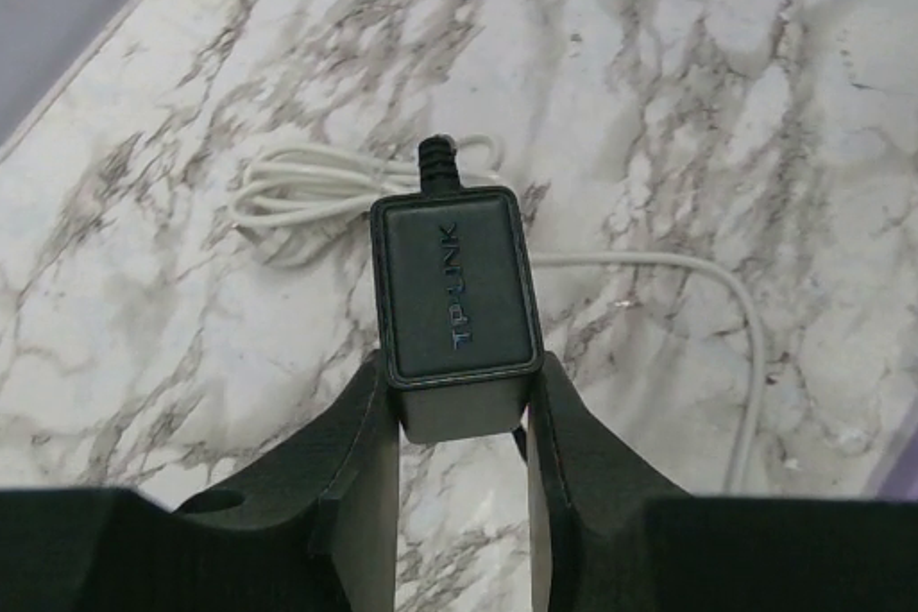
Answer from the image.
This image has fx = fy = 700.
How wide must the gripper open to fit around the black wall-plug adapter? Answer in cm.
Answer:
2.6 cm.
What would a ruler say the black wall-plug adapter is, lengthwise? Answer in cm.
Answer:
5.8 cm.
